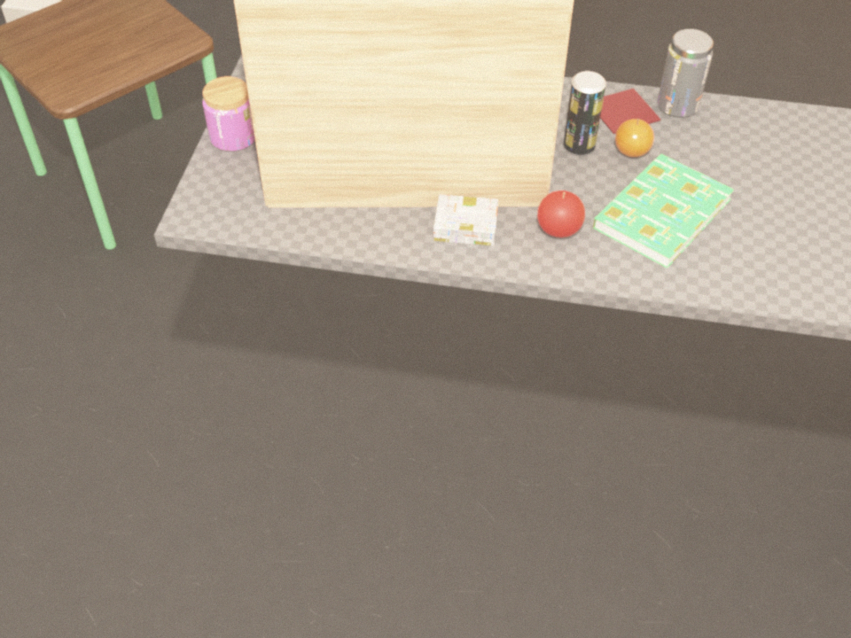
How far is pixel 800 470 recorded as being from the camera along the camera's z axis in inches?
91.96

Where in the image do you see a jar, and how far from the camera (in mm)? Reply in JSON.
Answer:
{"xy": [229, 113], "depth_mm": 1656}

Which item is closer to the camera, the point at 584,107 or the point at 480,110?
the point at 480,110

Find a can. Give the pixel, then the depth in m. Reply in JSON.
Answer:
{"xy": [583, 112], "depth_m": 1.644}

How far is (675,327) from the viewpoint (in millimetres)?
2603

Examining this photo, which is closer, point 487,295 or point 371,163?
point 371,163

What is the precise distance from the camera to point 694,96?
1.743 m

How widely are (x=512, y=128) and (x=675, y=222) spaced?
29.1 centimetres

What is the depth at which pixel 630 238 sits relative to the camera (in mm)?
1571

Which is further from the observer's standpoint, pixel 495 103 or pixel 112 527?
pixel 112 527

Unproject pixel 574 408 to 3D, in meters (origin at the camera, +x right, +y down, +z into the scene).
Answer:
(0.348, 0.210, 2.442)

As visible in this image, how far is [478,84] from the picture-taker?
57.45 inches

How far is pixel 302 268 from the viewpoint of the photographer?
8.939ft

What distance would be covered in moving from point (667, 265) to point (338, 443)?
1057 millimetres

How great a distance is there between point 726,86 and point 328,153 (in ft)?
6.705

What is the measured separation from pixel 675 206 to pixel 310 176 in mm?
560

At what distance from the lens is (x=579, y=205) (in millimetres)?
1557

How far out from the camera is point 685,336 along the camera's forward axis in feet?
8.480

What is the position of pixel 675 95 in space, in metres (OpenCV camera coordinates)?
(0.415, -0.372, 1.744)
